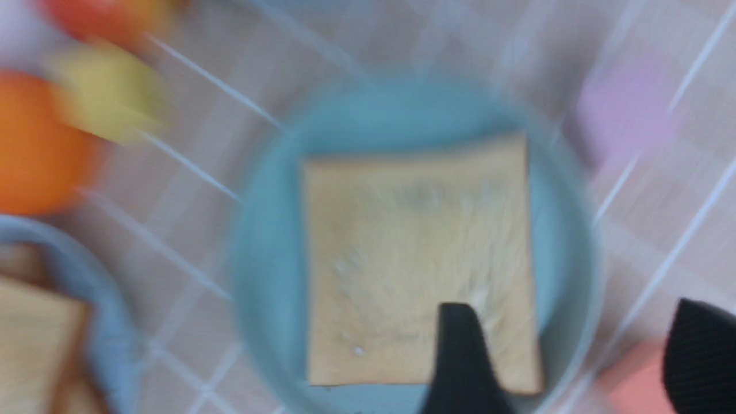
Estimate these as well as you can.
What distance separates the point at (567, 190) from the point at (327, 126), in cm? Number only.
14.0

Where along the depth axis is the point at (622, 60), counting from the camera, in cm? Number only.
29.8

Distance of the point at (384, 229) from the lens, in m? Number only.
0.264

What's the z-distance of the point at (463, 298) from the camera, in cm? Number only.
25.5

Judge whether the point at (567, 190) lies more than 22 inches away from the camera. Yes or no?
no

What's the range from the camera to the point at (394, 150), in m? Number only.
0.304

